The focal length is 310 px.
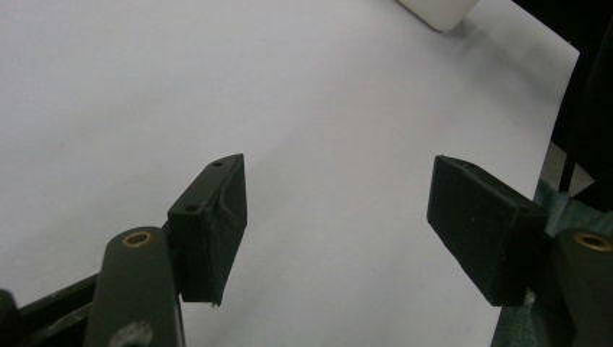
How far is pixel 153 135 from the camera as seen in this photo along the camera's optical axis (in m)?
0.179

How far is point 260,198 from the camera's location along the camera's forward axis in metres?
0.182

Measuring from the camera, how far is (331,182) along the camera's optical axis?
20.3 centimetres

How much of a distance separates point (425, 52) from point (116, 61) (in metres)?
0.270

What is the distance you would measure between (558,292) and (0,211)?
202 mm

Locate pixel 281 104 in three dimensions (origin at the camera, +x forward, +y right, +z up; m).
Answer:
(0.220, -0.018, 0.048)

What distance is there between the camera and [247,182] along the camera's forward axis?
0.603 feet

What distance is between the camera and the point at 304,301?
0.532 feet

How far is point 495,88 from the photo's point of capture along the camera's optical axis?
0.323m

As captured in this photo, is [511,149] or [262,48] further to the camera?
[511,149]

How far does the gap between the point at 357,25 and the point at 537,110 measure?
0.213m

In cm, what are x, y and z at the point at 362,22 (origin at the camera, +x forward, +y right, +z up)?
(30.2, 5.4, 14.6)

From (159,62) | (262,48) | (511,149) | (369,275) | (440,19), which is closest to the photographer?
(369,275)

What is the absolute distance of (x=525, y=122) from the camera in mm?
313

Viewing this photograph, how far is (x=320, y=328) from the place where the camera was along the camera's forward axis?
158 mm

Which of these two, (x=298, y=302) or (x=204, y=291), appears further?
(x=298, y=302)

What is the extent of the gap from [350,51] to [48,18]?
215mm
